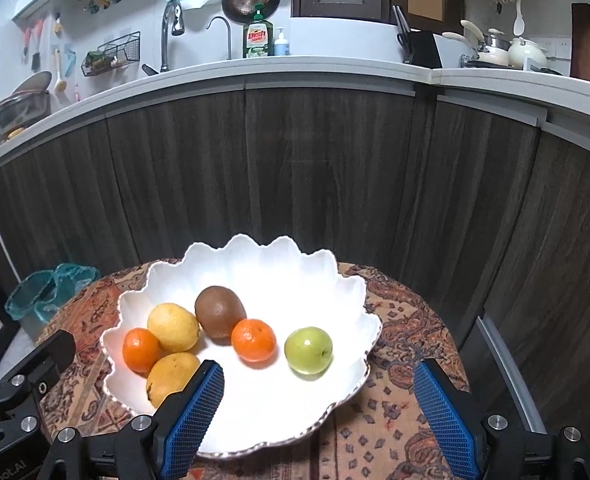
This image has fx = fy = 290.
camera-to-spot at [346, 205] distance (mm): 763
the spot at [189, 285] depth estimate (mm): 366
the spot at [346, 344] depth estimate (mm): 279
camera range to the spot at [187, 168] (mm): 721
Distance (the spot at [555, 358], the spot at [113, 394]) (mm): 481
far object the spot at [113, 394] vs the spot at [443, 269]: spot at [443, 269]
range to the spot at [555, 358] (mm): 226
